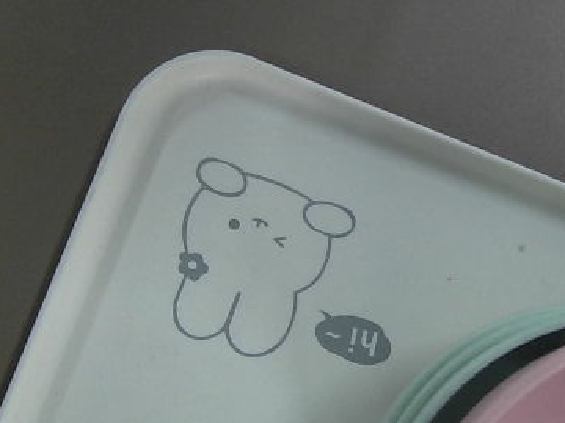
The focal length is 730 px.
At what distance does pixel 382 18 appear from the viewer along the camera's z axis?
27.4 centimetres

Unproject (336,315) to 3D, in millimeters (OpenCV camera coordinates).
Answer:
(19, 38, 260)

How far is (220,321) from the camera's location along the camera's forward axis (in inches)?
10.20

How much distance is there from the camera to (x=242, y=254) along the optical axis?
0.859ft

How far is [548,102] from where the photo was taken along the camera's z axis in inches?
10.75

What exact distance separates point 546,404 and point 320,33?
15.4 cm

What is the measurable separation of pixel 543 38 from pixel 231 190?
13.2cm

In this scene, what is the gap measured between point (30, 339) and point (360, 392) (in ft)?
0.376

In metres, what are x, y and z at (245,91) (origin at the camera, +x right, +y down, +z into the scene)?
(-0.013, -0.043, 0.266)

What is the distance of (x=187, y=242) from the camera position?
10.31 inches

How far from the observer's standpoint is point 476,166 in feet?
0.866

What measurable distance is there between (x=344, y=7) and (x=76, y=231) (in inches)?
4.95

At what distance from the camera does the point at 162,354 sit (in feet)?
0.845

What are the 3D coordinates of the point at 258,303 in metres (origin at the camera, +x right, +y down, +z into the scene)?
(-0.009, 0.033, 0.260)

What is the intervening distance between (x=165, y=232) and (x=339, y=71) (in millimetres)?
86

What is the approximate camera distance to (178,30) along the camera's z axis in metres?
0.271

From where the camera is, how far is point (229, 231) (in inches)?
10.33
